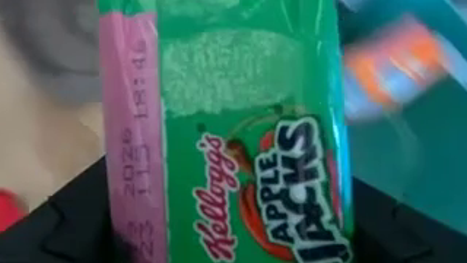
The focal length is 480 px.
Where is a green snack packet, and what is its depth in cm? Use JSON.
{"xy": [229, 174], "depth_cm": 6.8}
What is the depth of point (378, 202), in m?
0.074
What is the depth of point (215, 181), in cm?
6.8
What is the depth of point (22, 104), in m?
0.392
